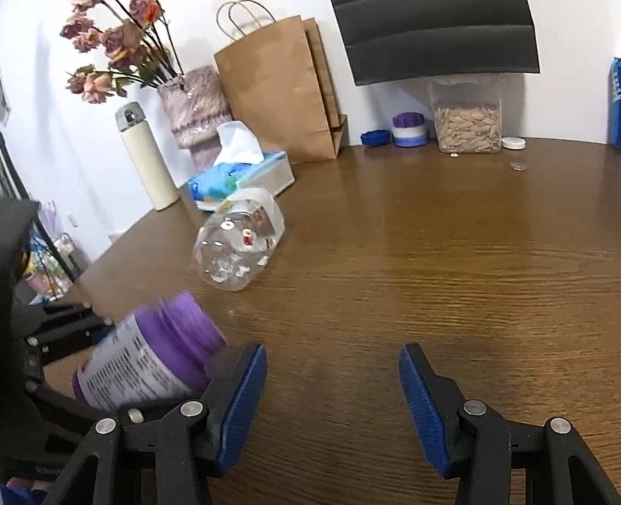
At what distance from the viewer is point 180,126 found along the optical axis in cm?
52.4

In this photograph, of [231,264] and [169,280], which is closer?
[231,264]

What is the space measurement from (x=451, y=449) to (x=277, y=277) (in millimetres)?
228

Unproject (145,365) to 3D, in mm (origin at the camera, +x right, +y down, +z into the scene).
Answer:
(-87, 57, 135)

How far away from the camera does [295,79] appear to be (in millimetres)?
454

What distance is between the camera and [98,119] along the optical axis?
0.78m

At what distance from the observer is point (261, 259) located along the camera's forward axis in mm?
283

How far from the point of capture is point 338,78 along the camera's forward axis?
1.587 feet

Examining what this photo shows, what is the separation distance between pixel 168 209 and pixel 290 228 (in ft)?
1.15

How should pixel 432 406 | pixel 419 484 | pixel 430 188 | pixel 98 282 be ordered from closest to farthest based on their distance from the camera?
pixel 432 406 < pixel 419 484 < pixel 430 188 < pixel 98 282

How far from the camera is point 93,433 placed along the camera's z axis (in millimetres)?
54

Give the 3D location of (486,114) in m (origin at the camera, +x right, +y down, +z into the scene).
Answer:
(0.237, -0.194, 0.343)

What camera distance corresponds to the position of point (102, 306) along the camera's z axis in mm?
341

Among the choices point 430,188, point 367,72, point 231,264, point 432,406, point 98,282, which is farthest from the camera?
point 98,282

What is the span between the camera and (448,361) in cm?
15.7

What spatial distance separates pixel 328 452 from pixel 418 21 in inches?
17.05

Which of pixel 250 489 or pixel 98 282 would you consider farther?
pixel 98 282

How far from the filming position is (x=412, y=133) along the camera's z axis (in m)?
0.45

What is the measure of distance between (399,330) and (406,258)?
0.07 metres

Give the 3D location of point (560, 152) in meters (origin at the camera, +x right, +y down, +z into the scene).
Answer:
(0.368, -0.158, 0.329)

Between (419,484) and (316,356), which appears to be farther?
(316,356)

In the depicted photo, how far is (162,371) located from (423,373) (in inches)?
4.93

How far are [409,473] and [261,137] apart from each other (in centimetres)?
55.7
